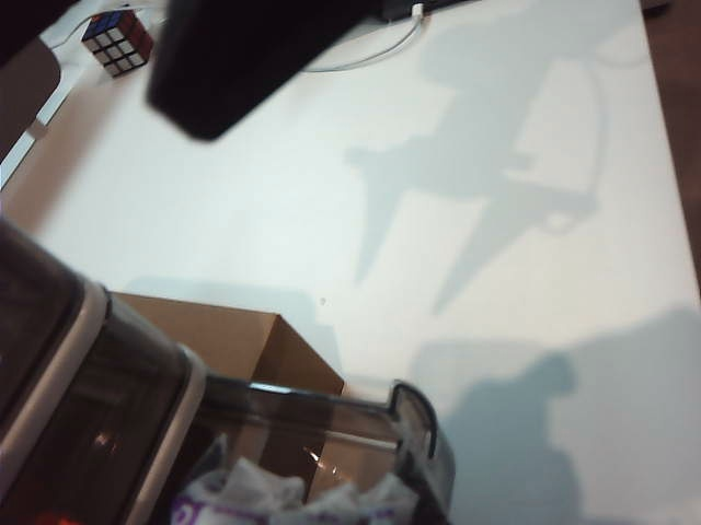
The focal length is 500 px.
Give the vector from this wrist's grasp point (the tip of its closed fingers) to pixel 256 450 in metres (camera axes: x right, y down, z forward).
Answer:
(-0.033, 0.039, 0.111)

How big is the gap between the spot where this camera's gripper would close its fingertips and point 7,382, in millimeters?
82

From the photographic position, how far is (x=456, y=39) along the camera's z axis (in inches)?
18.93

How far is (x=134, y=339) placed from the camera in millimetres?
155

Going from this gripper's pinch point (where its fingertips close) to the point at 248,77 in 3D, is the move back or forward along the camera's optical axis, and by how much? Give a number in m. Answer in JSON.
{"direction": "back", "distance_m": 0.032}

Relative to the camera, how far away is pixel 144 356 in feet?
0.53

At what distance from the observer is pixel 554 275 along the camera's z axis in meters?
0.31

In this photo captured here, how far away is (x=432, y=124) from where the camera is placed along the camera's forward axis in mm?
425

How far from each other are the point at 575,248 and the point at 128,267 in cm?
37.0

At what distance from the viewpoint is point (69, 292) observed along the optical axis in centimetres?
13.3

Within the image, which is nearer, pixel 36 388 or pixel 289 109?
pixel 36 388

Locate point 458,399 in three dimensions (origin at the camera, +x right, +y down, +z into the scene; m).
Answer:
(0.056, 0.078, 0.285)

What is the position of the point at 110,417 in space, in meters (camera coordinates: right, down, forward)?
(-0.075, 0.046, 0.151)

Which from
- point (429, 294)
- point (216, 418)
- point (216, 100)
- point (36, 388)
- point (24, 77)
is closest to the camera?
point (216, 100)

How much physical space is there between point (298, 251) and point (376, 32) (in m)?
0.29

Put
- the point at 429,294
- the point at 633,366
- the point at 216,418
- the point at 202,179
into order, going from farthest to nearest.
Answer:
the point at 202,179 > the point at 429,294 > the point at 633,366 > the point at 216,418

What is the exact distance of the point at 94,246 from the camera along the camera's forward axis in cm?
48.6

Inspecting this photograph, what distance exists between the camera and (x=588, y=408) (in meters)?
0.26

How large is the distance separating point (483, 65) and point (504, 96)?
0.05m

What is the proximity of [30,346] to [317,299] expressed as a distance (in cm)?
23.9

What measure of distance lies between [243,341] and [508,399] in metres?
0.15

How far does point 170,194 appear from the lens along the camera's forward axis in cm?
49.4

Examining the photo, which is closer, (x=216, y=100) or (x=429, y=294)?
(x=216, y=100)

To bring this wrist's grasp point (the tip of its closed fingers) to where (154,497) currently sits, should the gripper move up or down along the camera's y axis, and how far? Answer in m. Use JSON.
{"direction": "down", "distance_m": 0.035}

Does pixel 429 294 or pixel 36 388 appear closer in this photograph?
pixel 36 388

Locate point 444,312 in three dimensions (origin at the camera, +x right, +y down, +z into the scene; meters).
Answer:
(0.054, 0.031, 0.320)
